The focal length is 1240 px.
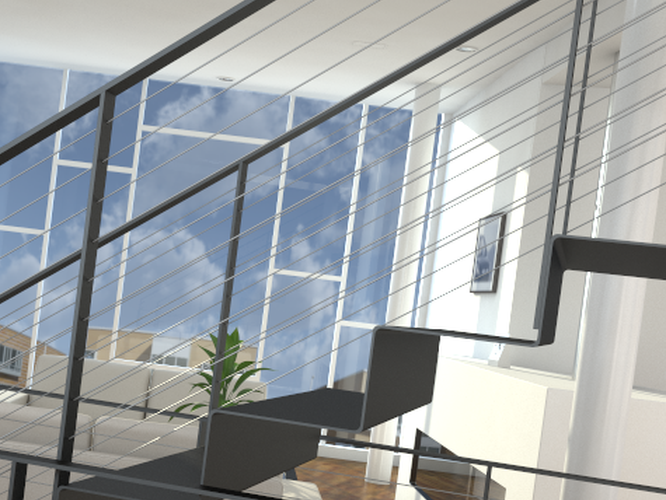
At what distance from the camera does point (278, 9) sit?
6.06 meters

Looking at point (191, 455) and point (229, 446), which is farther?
point (191, 455)

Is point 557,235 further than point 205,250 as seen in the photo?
No

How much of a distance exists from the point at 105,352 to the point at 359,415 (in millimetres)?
6365

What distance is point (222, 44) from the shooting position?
23.0 ft

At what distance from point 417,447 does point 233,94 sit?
3.14 metres

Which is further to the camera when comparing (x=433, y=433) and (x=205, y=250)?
(x=205, y=250)

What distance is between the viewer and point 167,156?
846 centimetres

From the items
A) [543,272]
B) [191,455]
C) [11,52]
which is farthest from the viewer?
[11,52]

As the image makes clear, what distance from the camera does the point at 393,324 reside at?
7498 mm

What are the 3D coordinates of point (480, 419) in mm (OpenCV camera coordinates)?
(581, 677, 5019)

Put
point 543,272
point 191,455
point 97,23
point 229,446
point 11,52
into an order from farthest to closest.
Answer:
point 11,52 > point 97,23 > point 191,455 > point 229,446 > point 543,272

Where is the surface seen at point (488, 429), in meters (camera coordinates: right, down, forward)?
(0.59, 0.69, 4.85)

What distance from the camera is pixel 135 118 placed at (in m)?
8.45

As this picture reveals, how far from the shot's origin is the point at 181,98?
27.8ft

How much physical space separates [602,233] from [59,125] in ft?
5.97

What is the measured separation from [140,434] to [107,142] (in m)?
2.09

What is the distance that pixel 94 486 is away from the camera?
2.05m

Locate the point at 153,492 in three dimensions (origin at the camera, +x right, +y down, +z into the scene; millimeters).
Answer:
(-304, 412, 2077)

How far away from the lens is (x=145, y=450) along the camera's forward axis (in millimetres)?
4013

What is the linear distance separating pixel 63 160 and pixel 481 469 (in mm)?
4488

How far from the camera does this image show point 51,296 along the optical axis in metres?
8.35

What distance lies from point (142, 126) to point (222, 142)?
553 mm
